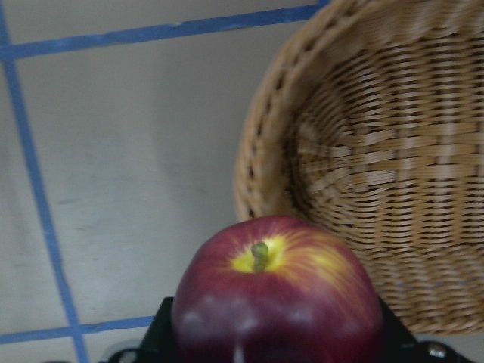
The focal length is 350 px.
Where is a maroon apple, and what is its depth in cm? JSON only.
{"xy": [273, 291], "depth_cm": 12.0}
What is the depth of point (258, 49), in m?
0.262
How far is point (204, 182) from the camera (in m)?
0.285
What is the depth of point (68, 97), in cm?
26.6
